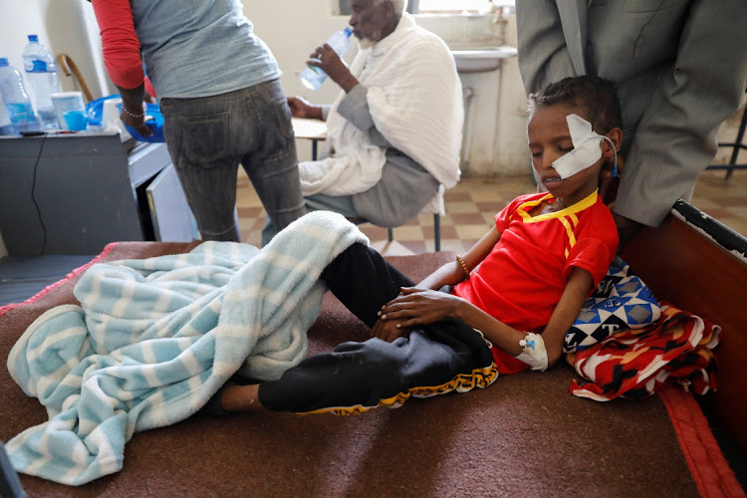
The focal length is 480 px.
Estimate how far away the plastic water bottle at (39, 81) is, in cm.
190.9
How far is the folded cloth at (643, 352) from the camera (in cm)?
85.4
